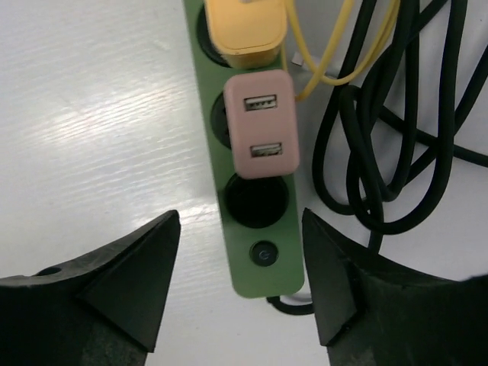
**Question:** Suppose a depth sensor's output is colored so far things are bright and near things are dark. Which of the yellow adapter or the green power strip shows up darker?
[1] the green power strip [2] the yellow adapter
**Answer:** [2] the yellow adapter

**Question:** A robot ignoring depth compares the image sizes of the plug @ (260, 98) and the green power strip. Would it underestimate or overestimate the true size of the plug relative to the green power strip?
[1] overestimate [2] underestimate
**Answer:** [1] overestimate

